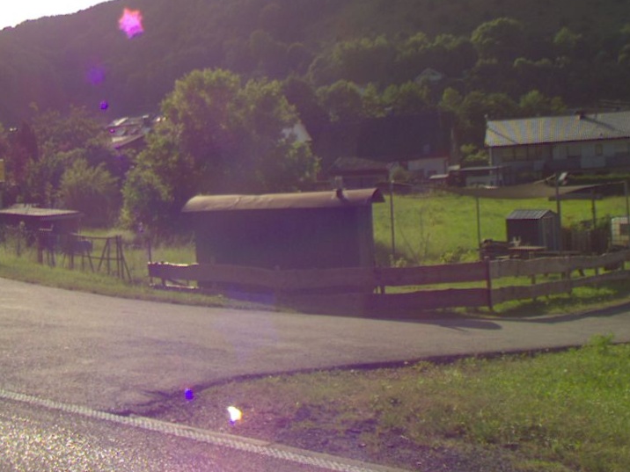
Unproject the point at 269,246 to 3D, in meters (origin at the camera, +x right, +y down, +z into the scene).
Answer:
(-0.90, 0.19, 17.23)

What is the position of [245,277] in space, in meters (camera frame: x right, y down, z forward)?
(-1.30, 0.75, 16.43)

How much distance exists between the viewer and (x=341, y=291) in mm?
17007

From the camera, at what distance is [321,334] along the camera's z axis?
11.3 metres

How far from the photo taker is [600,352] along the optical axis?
429 inches

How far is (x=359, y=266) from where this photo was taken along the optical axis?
55.3ft

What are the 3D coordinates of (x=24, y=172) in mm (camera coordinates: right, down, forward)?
(-20636, -4314, 60323)

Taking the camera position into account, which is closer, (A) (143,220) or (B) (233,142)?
(B) (233,142)

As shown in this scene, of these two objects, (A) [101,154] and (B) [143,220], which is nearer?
(B) [143,220]

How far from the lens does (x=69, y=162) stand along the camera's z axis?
7083 centimetres

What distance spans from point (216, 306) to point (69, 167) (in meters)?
58.9

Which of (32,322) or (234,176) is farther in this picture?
(234,176)

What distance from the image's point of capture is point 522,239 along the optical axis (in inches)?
1378

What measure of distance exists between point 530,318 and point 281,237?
453cm

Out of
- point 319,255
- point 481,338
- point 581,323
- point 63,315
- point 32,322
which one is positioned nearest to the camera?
point 32,322

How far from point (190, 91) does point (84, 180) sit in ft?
71.9

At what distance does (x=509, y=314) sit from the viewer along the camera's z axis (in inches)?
657

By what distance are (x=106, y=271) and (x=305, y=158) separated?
2212 centimetres

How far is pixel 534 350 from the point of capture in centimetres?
1129

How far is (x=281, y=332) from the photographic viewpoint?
11.1m

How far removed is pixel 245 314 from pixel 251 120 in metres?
32.3

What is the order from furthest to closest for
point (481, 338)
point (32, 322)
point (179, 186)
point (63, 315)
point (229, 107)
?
point (229, 107)
point (179, 186)
point (481, 338)
point (63, 315)
point (32, 322)

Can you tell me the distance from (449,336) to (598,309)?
7567mm
